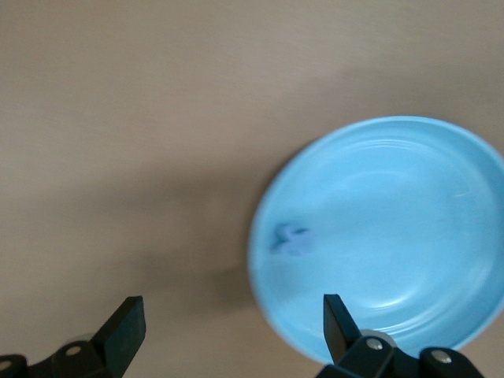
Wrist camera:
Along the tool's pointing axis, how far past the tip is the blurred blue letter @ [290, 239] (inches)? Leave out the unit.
2.7
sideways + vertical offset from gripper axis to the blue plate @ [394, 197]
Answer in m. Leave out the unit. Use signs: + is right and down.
(+0.118, -0.046)
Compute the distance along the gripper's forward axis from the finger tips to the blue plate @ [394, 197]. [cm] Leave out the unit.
7.2
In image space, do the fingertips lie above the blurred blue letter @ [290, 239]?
no
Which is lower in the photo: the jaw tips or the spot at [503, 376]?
the spot at [503, 376]
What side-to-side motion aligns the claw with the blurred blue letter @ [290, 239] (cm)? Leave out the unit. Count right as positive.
+3.9
